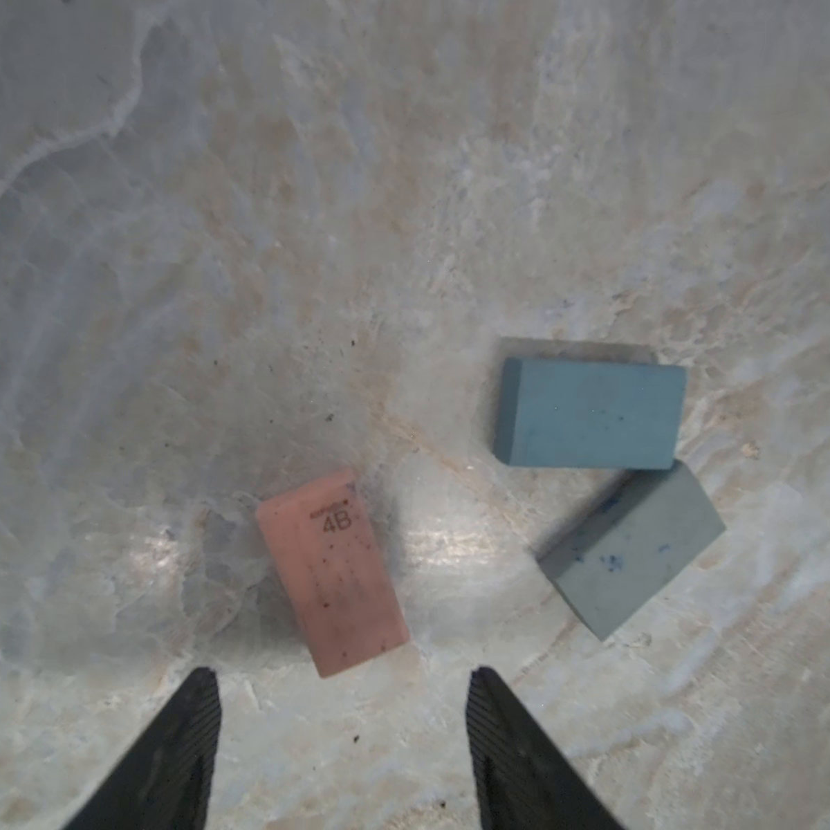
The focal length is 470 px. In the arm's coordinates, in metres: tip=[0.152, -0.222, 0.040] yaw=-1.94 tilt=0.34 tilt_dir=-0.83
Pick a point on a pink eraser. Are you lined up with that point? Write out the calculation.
Pink eraser: pixel (325, 551)
Spot straight below the gripper: (335, 628)
Gap right in the image ≈ -0.002 m
Gap up in the image ≈ 0.020 m
Image right, in the arm's axes = (cos(yaw), sin(yaw)) = (cos(-1.94), sin(-1.94)) = (-0.361, -0.933)
Image up, in the arm's axes = (-sin(yaw), cos(yaw)) = (0.933, -0.361)
Move = gap right × image right + gap up × image up = -0.002 × (-0.361, -0.933) + 0.020 × (0.933, -0.361) = (0.019, -0.005) m
Target = tip + move = (0.152, -0.222) + (0.019, -0.005) = (0.171, -0.227) m
Distance to move = √(0.019² + (-0.005)²) = 0.01965 m
Lined up (within 0.02 m)? 0.01965 < 0.02, so yes
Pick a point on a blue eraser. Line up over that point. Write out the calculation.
Blue eraser: pixel (579, 413)
Spot straight below the gripper: (335, 628)
Gap right in the image ≈ 0.059 m
Gap up in the image ≈ 0.049 m
Image right, in the arm's axes = (cos(yaw), sin(yaw)) = (cos(-1.94), sin(-1.94)) = (-0.361, -0.933)
Image up, in the arm's axes = (-sin(yaw), cos(yaw)) = (0.933, -0.361)
Move = gap right × image right + gap up × image up = 0.059 × (-0.361, -0.933) + 0.049 × (0.933, -0.361) = (0.024, -0.073) m
Target = tip + move = (0.152, -0.222) + (0.024, -0.073) = (0.176, -0.295) m
Distance to move = √(0.024² + (-0.073)²) = 0.077 m
Lined up already (within 0.02 m)? 0.077 ≥ 0.02, so no
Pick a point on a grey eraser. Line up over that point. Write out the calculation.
Grey eraser: pixel (657, 523)
Spot straight below the gripper: (335, 628)
Gap right in the image ≈ 0.084 m
Gap up in the image ≈ 0.021 m
Image right, in the arm's axes = (cos(yaw), sin(yaw)) = (cos(-1.94), sin(-1.94)) = (-0.361, -0.933)
Image up, in the arm's axes = (-sin(yaw), cos(yaw)) = (0.933, -0.361)
Move = gap right × image right + gap up × image up = 0.084 × (-0.361, -0.933) + 0.021 × (0.933, -0.361) = (-0.011, -0.086) m
Target = tip + move = (0.152, -0.222) + (-0.011, -0.086) = (0.141, -0.308) m
Distance to move = √((-0.011)² + (-0.086)²) = 0.087 m
Lined up already (within 0.02 m)? 0.087 ≥ 0.02, so no
